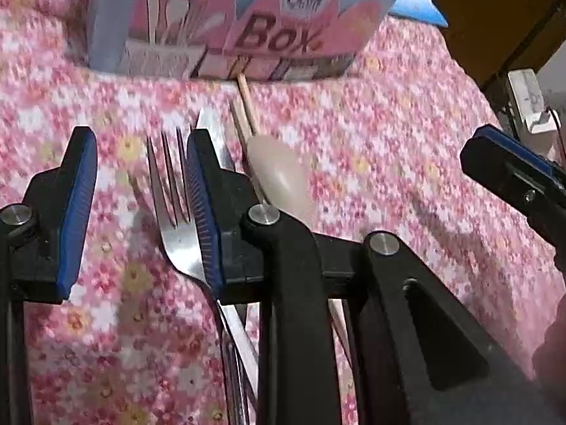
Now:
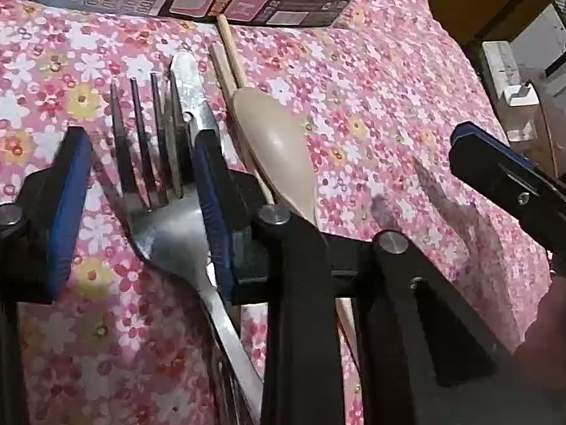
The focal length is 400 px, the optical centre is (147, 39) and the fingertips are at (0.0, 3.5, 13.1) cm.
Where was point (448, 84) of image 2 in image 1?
[457, 120]
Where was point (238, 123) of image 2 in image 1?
[250, 164]
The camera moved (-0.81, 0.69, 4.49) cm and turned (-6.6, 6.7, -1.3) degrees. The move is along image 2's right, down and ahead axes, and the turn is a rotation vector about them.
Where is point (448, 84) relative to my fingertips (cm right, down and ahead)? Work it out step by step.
Same point in image 1: (457, 120)
Lens distortion: too large to triangulate
Estimated depth ≈ 24.8 cm
Right of the camera ≈ 23.7 cm
Down from the camera ≈ 3.5 cm
Offset = (right, down, depth) − fingertips = (23.7, 3.5, 24.8) − (0.0, 3.5, 13.1) = (23.7, 0.0, 11.7) cm
Between the fingers? no
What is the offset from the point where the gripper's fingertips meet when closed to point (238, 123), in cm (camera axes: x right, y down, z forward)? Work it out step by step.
Same point in image 1: (250, 164)
Lens distortion: too large to triangulate
Estimated depth ≈ 14.8 cm
Right of the camera ≈ 3.5 cm
Down from the camera ≈ 3.2 cm
Offset = (right, down, depth) − fingertips = (3.5, 3.2, 14.8) − (0.0, 3.5, 13.1) = (3.5, -0.3, 1.7) cm
Between the fingers? no
